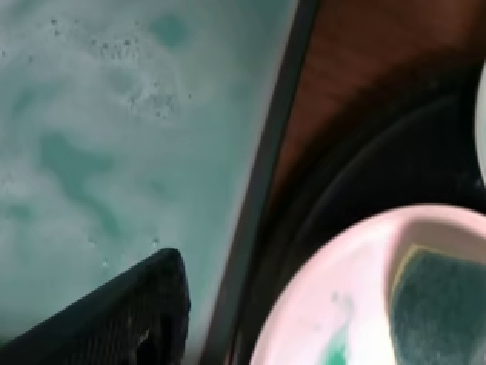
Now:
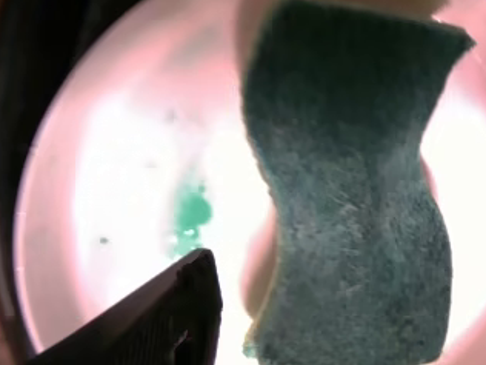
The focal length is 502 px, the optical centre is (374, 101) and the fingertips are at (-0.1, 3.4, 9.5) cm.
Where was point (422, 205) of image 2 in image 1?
out of view
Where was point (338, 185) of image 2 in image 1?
out of view
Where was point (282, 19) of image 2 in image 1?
[421, 265]
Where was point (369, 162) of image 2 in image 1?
[465, 359]
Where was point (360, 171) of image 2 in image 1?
[459, 364]
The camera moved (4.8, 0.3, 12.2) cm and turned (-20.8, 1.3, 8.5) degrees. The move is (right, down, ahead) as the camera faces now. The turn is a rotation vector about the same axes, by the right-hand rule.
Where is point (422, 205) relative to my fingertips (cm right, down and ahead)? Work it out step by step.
Same point in image 1: out of view, so can't triangulate
Estimated depth ≈ 15.9 cm
Right of the camera = (x - centre x) × depth / focal length = (422 - 374) × 15.9 / 502 = 1.5 cm
Down from the camera = (y - centre y) × depth / focal length = (205 - 101) × 15.9 / 502 = 3.3 cm
Offset = (right, down, depth) - fingertips = (1.5, 3.3, 15.9) - (-0.1, 3.4, 9.5) = (1.6, -0.1, 6.4) cm
Between the fingers? no
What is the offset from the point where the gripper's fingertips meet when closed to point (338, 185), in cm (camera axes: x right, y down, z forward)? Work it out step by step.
Same point in image 1: out of view, so can't triangulate
Estimated depth ≈ 14.7 cm
Right of the camera = (x - centre x) × depth / focal length = (338 - 374) × 14.7 / 502 = -1.1 cm
Down from the camera = (y - centre y) × depth / focal length = (185 - 101) × 14.7 / 502 = 2.5 cm
Offset = (right, down, depth) - fingertips = (-1.1, 2.5, 14.7) - (-0.1, 3.4, 9.5) = (-1.0, -0.9, 5.2) cm
Between the fingers? no
